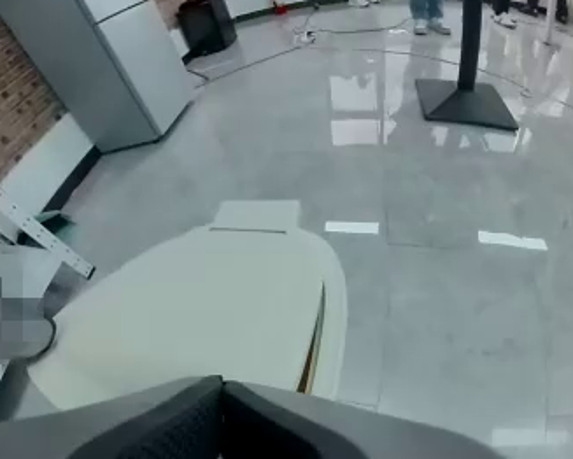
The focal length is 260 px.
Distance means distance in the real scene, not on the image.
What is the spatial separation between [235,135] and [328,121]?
409 mm

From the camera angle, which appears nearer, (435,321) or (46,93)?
(435,321)

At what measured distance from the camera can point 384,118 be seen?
1.056 meters

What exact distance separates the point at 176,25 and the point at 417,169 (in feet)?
8.515

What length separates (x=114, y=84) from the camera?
1018 millimetres

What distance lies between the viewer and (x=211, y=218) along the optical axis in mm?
874

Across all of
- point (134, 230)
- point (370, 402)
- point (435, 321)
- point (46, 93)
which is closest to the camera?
point (370, 402)

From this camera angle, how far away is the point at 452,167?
0.835 metres

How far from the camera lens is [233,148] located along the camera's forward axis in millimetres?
1108

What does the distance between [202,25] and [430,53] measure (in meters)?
1.913

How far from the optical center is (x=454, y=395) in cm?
46.1

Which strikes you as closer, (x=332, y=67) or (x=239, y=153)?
(x=239, y=153)

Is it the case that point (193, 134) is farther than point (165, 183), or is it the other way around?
point (193, 134)

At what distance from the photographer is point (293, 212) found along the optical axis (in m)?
0.302

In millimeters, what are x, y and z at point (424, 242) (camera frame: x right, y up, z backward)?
(365, -29, -689)

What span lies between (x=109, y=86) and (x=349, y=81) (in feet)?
3.894

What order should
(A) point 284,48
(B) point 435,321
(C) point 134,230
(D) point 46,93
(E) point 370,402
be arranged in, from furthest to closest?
(A) point 284,48
(D) point 46,93
(C) point 134,230
(B) point 435,321
(E) point 370,402

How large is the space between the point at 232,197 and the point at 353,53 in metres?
1.349

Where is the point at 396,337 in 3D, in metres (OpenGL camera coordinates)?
(0.250, -0.230, -0.557)

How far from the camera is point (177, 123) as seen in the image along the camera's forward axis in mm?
1397

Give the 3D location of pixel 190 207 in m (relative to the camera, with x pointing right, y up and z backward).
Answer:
(-0.348, 0.085, -0.926)

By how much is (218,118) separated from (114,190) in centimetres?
64.8

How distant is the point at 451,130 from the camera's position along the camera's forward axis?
3.124 feet
